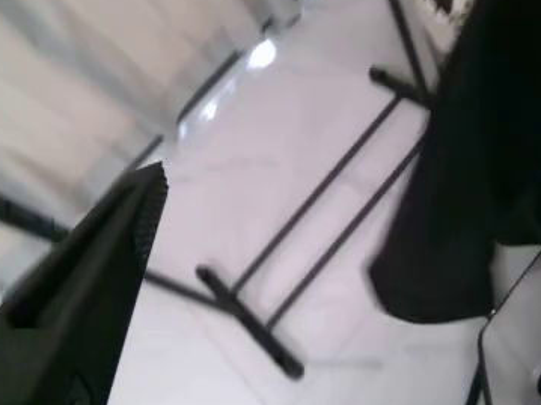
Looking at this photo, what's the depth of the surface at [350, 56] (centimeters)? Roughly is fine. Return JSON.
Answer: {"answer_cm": 143}
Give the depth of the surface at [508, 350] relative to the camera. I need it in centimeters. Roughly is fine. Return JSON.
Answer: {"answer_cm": 71}
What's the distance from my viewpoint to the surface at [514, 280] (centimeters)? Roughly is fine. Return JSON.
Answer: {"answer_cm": 75}
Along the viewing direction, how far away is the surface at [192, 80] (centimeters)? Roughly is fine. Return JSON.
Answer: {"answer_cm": 160}
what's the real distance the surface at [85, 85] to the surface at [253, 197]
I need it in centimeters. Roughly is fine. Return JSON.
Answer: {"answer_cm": 57}
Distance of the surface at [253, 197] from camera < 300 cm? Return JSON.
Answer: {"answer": true}
